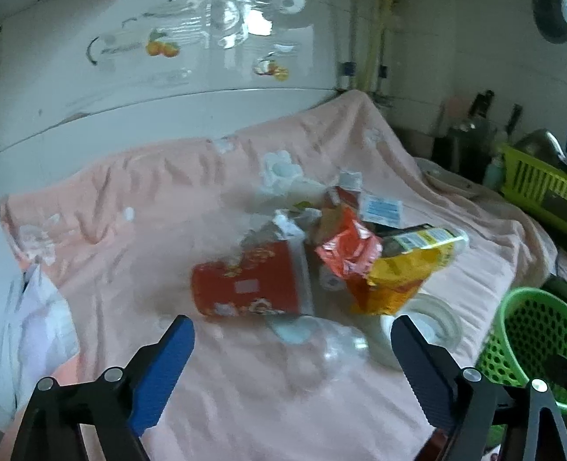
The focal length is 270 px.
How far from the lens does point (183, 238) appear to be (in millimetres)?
418

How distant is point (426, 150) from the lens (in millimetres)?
778

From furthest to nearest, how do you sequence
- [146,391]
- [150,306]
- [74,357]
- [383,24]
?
[383,24] → [150,306] → [74,357] → [146,391]

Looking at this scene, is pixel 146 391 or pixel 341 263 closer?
pixel 146 391

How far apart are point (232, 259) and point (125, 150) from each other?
316mm

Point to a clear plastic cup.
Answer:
(334, 352)

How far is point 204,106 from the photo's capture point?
47.2 centimetres

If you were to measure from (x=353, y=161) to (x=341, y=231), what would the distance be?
15.18 inches

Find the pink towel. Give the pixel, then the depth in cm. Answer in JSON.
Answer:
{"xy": [246, 422], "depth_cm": 17.9}

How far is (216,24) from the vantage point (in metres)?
0.404

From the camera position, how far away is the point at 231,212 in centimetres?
49.7

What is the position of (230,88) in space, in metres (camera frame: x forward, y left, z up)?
(0.489, 0.108, 0.288)

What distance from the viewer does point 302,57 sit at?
1.815ft

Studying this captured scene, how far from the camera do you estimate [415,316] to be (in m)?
0.278

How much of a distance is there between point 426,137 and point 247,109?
59.5cm

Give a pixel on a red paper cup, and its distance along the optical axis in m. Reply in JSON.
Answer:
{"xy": [246, 286], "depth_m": 0.249}

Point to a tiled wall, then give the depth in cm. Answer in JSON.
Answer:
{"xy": [159, 70], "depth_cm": 38.5}

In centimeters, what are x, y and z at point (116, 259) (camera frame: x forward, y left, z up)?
(36.3, 26.0, -4.2)

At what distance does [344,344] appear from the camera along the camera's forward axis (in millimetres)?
253

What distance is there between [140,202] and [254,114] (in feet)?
0.985

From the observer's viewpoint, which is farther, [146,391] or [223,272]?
[223,272]
